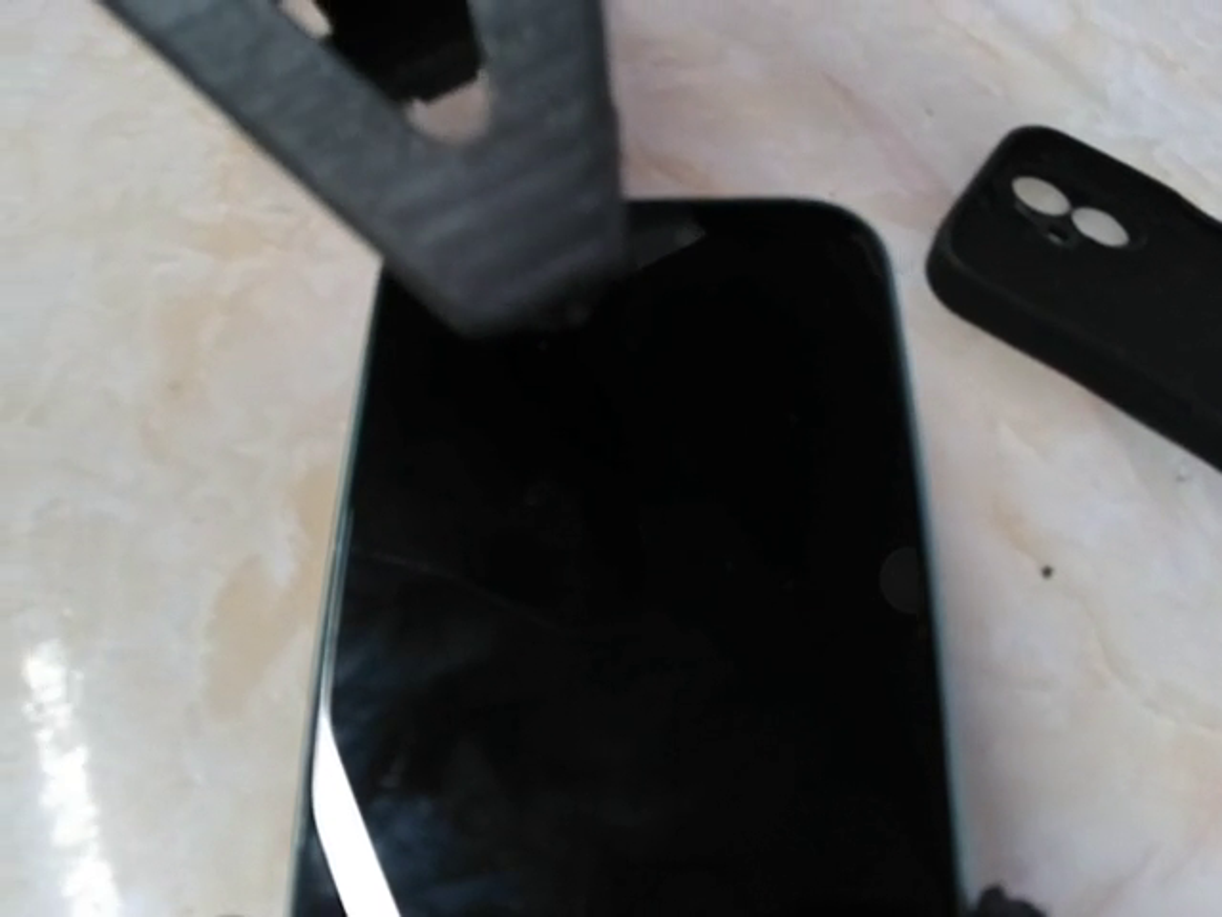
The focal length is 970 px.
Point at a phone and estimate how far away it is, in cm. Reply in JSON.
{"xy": [631, 667], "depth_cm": 10.7}
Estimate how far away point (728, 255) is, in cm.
13.3
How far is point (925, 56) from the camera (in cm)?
27.6
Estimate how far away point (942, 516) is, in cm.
18.5
